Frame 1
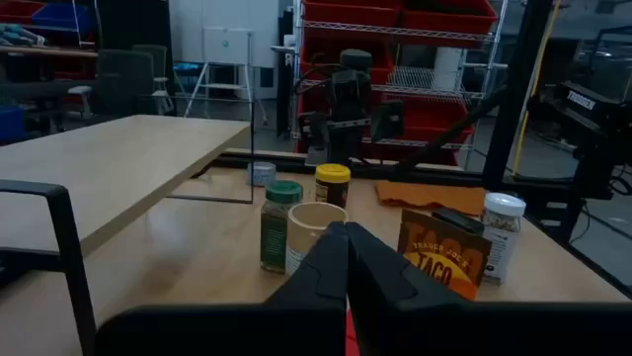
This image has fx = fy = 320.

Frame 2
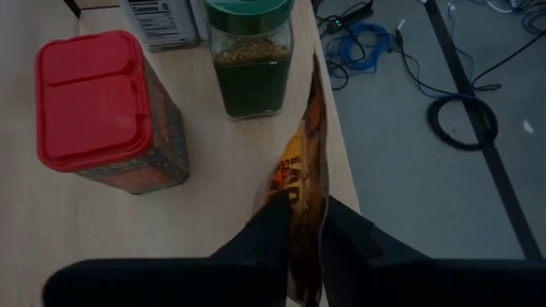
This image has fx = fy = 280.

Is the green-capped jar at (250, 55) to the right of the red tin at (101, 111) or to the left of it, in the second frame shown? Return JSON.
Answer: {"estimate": "right"}
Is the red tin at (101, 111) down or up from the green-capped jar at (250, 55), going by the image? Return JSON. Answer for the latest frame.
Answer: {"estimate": "down"}
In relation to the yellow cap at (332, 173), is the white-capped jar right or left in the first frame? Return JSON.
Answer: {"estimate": "right"}
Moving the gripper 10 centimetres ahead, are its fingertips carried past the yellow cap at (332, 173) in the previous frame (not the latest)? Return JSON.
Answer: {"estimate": false}
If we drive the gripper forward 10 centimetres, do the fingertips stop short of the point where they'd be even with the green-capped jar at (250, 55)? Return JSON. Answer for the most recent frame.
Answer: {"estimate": false}
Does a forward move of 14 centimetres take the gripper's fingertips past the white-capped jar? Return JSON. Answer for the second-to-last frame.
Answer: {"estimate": false}
